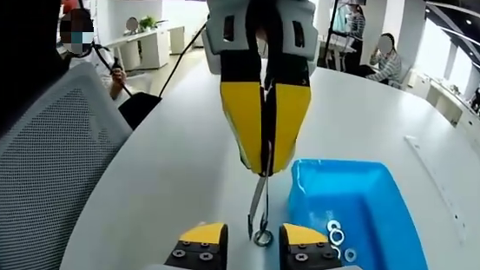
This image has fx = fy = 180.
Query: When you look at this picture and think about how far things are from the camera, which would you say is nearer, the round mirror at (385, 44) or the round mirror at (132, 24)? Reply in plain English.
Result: In the depth comparison of the round mirror at (385, 44) and the round mirror at (132, 24), the closer one is the round mirror at (385, 44).
